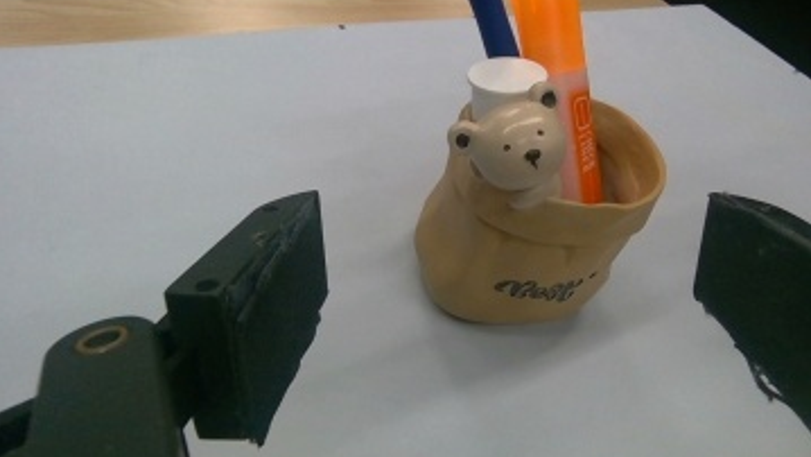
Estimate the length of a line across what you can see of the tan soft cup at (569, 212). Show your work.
Physical size ≈ 10.0 cm
Edges: (420, 266), (665, 179)
Apparent size = √((665 - 420)² + (266 - 179)²) = 260 px
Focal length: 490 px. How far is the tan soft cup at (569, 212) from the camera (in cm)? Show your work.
Distance from the camera = focal length · physical size / apparent size = 490 · 10.0 / 260 = 18.8 cm
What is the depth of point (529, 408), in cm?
19.0
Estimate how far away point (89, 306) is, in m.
0.183
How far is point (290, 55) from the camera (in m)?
0.315
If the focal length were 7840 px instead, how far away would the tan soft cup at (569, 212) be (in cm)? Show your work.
Distance from the camera = focal length · physical size / apparent size = 7840 · 10.0 / 260 = 301.5 cm
